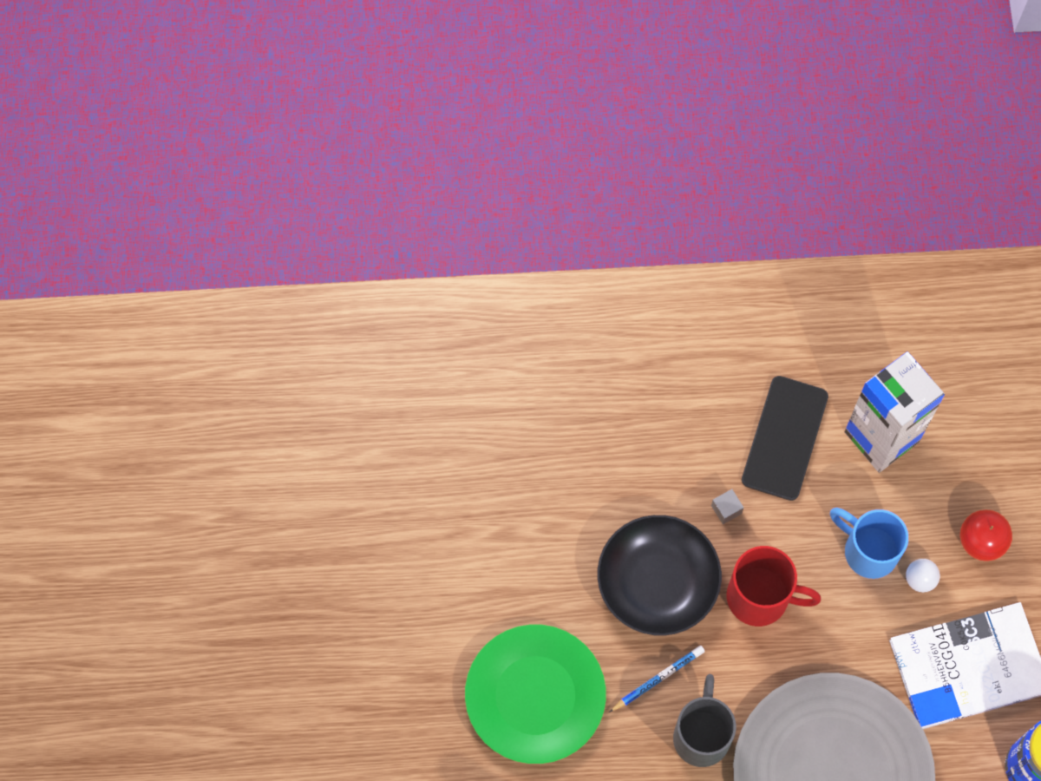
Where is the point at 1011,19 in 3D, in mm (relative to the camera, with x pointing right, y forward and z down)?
(870, 3956, -658)

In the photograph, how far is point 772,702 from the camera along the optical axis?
2.81 metres

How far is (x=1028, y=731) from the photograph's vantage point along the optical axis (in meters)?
2.70

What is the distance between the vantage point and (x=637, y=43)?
12.936 feet

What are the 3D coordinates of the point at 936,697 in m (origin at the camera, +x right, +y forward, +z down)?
(0.526, 2.818, 0.387)

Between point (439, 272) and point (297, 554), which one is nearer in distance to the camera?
point (297, 554)

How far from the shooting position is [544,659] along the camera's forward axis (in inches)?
112.03

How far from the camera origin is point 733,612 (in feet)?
9.38

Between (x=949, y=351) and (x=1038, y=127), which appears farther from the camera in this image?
(x=1038, y=127)

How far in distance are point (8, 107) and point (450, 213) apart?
2.637 ft

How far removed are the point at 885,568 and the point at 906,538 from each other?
5.1 cm

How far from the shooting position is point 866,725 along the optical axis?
2815mm

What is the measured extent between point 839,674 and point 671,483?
0.33 m

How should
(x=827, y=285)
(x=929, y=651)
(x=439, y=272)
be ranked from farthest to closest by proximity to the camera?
(x=439, y=272)
(x=827, y=285)
(x=929, y=651)

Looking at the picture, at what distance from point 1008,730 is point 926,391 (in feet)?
1.46

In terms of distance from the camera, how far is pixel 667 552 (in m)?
2.89

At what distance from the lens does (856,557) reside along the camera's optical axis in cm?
283.8
